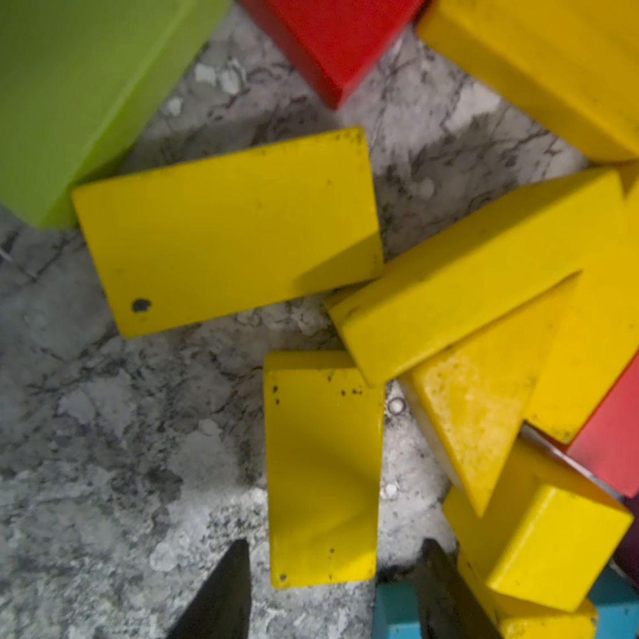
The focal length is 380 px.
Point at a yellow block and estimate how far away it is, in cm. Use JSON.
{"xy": [322, 406], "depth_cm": 9.0}
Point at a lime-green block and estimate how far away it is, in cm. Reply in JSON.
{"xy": [33, 85], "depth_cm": 6.6}
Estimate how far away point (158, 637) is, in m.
0.12
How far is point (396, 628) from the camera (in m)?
0.11
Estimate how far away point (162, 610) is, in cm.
11.6
